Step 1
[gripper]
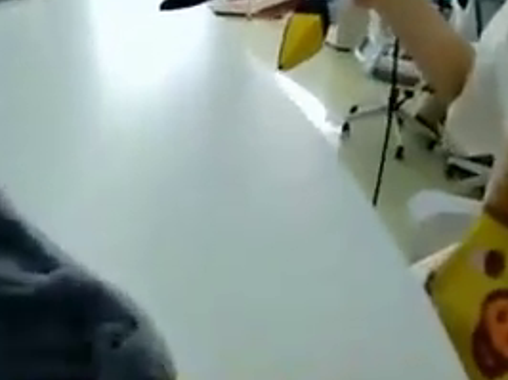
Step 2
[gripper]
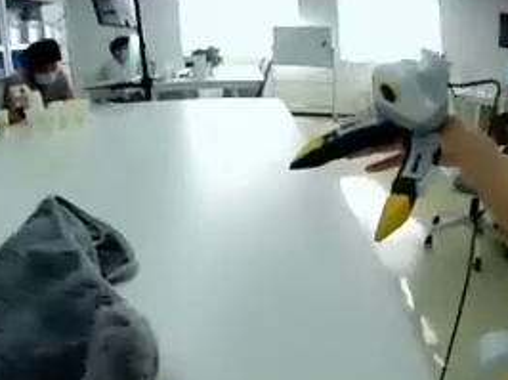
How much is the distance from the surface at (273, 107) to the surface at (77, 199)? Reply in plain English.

Somewhere around 1.203 meters.

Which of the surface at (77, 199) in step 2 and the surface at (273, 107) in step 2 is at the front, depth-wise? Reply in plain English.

It's the surface at (77, 199) in step 2.

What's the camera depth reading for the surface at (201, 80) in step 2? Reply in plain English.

Approximately 3.588 meters.

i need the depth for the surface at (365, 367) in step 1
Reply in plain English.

Roughly 0.143 meters from the viewpoint.

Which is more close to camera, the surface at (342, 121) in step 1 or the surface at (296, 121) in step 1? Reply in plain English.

The closer one is the surface at (296, 121) in step 1.

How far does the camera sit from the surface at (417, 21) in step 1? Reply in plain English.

Looks like 0.358 meters.

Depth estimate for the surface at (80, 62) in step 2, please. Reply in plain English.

It's about 5.221 meters away.

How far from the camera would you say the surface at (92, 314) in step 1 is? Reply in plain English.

Looks like 0.140 meters.

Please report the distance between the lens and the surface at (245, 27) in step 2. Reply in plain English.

Estimated at 5.820 meters.

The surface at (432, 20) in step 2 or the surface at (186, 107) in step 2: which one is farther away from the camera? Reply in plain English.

I think the surface at (432, 20) in step 2.

